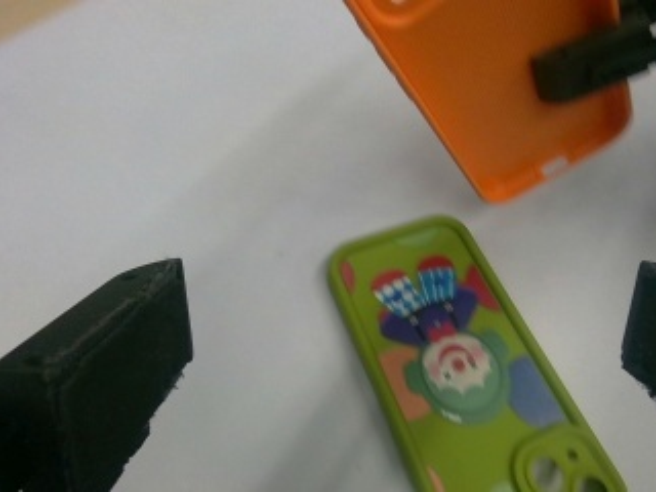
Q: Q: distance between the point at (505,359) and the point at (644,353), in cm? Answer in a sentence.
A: Measured in 3D, the distance from the point at (505,359) to the point at (644,353) is 11.6 cm.
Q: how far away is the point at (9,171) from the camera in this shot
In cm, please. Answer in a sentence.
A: Along the camera's viewing axis, the point at (9,171) is 25.2 cm out.
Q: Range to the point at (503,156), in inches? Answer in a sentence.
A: In camera coordinates, the point at (503,156) has a depth of 7.8 in.
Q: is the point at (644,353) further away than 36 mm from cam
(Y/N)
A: Y
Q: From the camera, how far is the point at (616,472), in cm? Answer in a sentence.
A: Relative to the camera, the point at (616,472) sits at a depth of 16.4 cm.
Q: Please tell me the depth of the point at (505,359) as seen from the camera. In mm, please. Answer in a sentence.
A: From the viewpoint of this photo, the point at (505,359) is 189 mm away.
